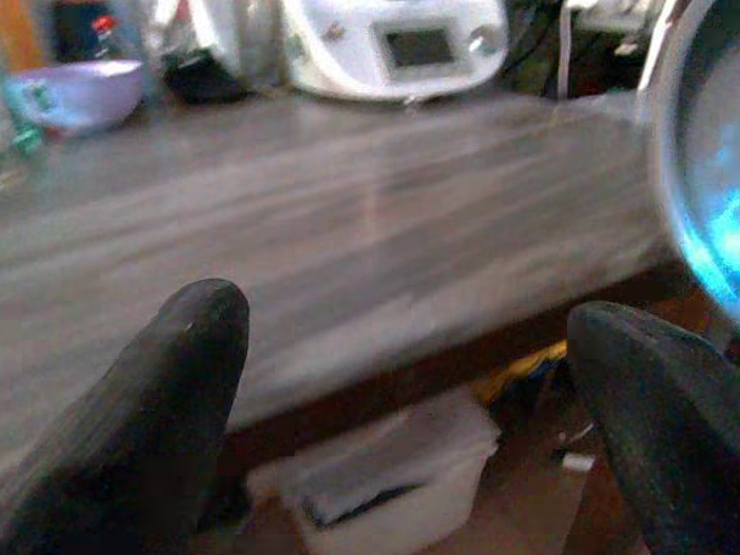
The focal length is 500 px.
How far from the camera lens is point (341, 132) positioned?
22.88 inches

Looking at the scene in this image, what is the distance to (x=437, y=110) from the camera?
68.7cm

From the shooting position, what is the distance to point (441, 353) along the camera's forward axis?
9.21 inches

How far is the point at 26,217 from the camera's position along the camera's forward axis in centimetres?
36.3

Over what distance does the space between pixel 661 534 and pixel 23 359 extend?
239 millimetres

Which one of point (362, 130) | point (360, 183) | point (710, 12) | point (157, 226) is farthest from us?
point (362, 130)

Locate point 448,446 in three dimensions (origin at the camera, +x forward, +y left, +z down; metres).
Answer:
(0.754, -0.120, 0.259)

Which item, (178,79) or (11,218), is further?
(178,79)

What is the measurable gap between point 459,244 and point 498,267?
3.5 centimetres

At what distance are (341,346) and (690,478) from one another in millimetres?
165

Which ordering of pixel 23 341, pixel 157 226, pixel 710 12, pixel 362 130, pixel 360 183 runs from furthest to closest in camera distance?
pixel 362 130 → pixel 360 183 → pixel 157 226 → pixel 23 341 → pixel 710 12

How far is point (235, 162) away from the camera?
470 millimetres

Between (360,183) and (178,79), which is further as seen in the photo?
(178,79)

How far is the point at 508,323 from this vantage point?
0.247 m

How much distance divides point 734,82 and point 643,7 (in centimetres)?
66.0

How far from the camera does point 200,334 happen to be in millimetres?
79

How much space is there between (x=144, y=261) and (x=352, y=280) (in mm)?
128

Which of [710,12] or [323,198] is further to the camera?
[323,198]

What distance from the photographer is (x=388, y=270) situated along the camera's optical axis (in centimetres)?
27.8

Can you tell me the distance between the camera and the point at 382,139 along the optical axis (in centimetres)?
55.1

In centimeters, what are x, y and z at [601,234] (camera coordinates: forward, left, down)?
(31.9, -15.1, -2.8)

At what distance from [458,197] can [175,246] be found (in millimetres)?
207

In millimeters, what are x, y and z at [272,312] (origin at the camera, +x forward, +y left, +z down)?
(244, 48, 17)
